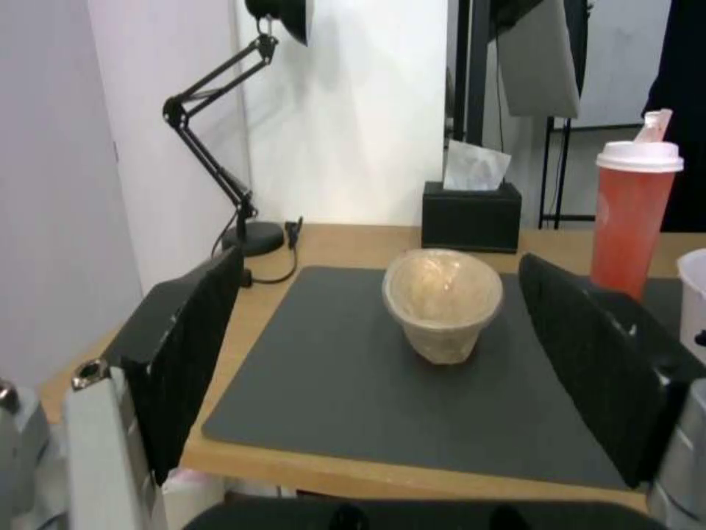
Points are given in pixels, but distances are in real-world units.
**Work out how far the point at (x=357, y=221) is from the point at (x=306, y=145). A rough figure will do.**
21 centimeters.

**Work out how far the point at (x=109, y=269) is from the point at (x=284, y=478). A rough figure will do.**
94 centimeters.

**Work out how far the point at (x=109, y=127) is from the point at (x=312, y=207). A rough figure will do.**
62 centimeters.

**please estimate depth for the point at (x=284, y=478)
A rough figure will do.**
35 centimeters.

